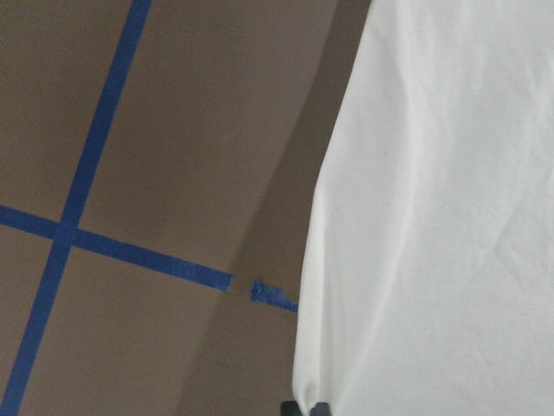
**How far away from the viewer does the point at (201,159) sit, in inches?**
That's 8.6 in.

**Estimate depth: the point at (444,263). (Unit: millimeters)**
It's 216 mm away.

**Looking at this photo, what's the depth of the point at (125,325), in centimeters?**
Depth: 21.7 cm.

